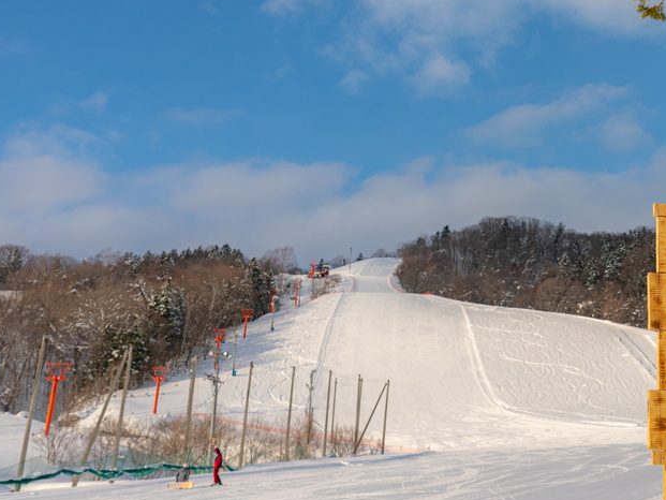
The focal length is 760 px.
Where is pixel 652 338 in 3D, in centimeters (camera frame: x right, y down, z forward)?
(2956, 836, 6696)

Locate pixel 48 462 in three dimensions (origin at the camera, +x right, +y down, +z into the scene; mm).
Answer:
(-10371, 7888, 31802)

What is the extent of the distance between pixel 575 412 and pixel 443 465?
2687 cm

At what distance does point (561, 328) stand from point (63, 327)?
4341cm

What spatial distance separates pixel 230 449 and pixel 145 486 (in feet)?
68.4

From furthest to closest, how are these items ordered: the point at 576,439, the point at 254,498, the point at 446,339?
the point at 446,339 → the point at 576,439 → the point at 254,498

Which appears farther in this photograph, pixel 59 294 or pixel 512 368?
pixel 59 294

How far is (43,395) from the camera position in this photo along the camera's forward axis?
232 ft

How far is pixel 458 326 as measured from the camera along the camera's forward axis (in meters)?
69.4

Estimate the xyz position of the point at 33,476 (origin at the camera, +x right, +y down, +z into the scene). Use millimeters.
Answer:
(-8495, 6539, 24848)

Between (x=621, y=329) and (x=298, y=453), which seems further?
(x=621, y=329)

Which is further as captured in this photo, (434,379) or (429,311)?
(429,311)

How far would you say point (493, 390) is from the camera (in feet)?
172

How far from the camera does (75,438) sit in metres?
47.7

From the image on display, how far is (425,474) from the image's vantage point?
20.3 meters

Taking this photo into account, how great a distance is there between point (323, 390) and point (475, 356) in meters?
13.3

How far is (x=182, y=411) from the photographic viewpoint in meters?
52.7

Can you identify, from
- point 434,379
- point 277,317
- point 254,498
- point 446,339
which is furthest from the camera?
point 277,317

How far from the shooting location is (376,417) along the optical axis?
47.5 meters

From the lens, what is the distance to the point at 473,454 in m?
27.4

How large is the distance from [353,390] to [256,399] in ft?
21.2

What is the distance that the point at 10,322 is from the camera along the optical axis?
68.3m

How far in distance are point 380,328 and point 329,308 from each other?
984 cm
